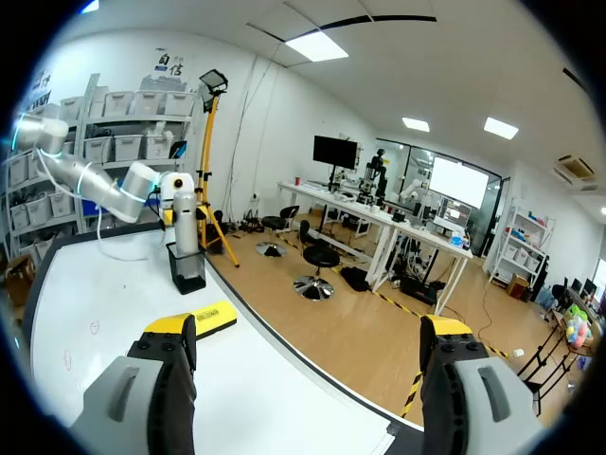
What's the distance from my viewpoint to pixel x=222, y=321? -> About 31.5 centimetres.
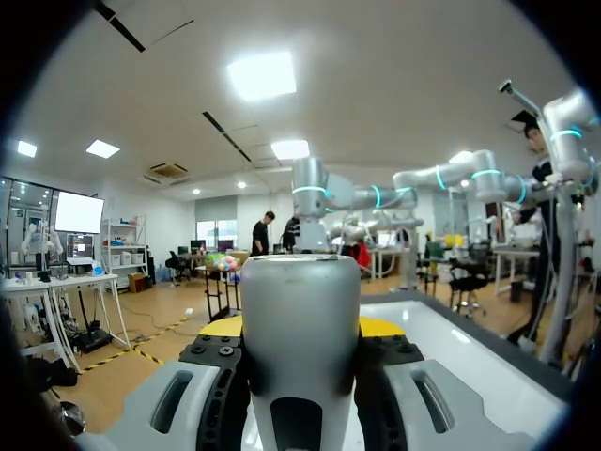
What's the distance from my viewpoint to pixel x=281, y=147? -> About 313.8 centimetres.
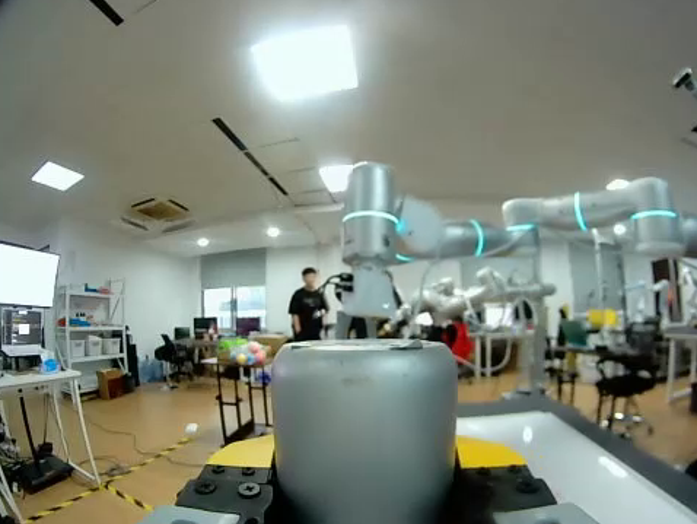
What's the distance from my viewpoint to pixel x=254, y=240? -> About 520.1 centimetres.
